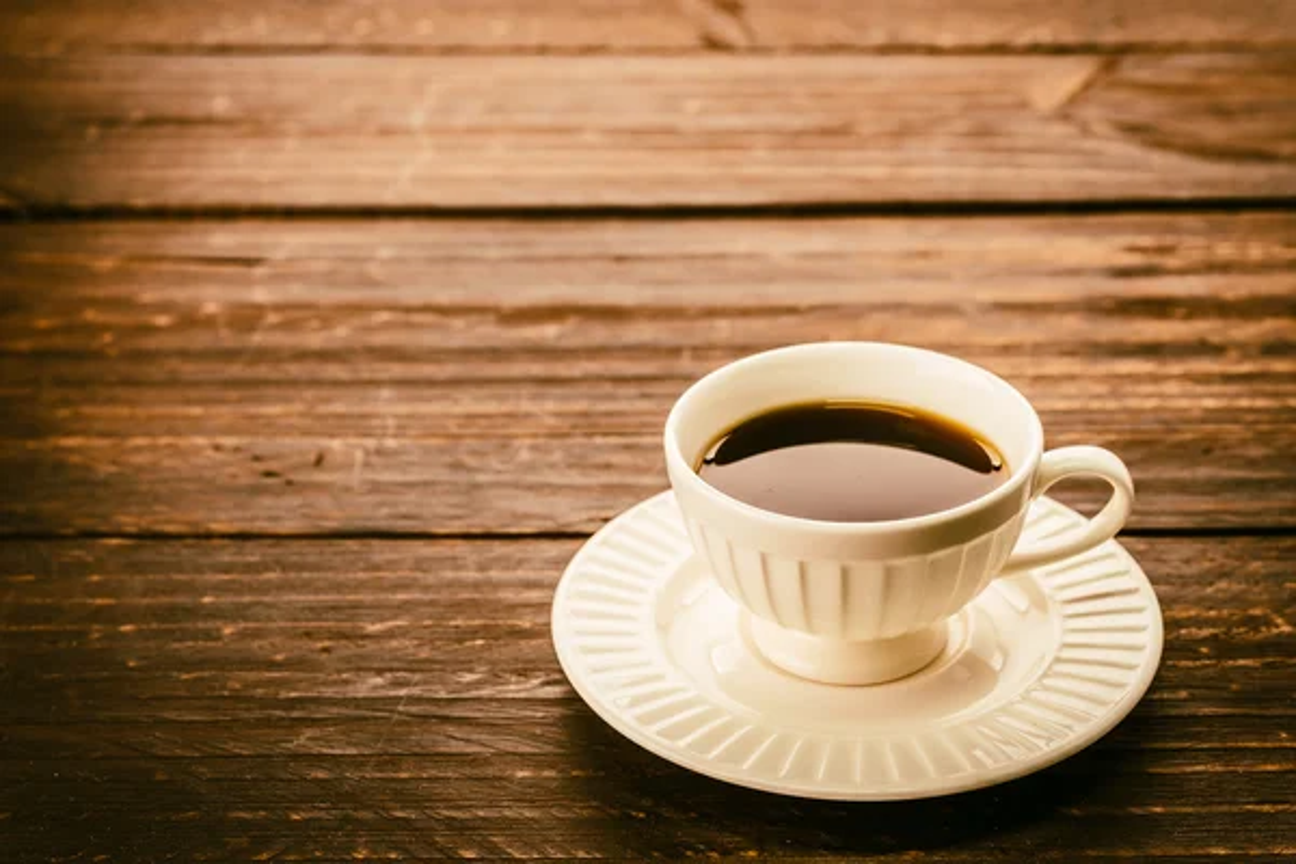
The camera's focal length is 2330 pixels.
width across the white ceramic cup at pixel (873,562): 8.1 cm
the white saucer size along longest axis: 14.4 cm
the saucer rim at pixel (873,793) long side: 13.0 cm
